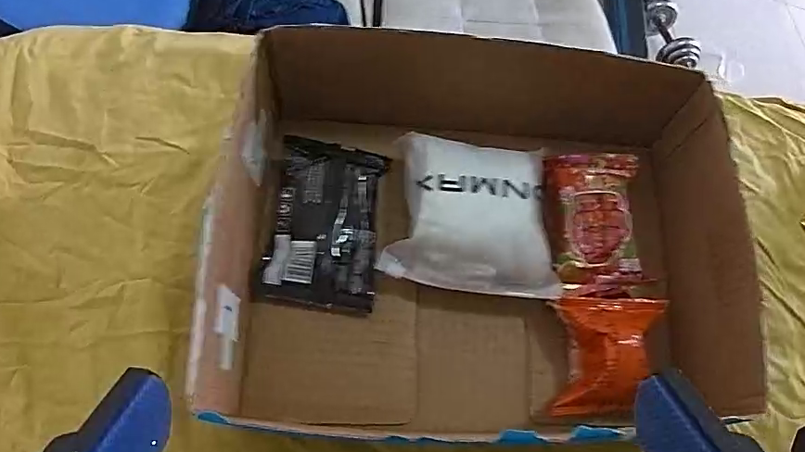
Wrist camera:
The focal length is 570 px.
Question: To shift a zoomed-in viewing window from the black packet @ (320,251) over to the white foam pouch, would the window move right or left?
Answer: right

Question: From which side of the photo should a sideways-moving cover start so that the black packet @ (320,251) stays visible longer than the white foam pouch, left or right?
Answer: right

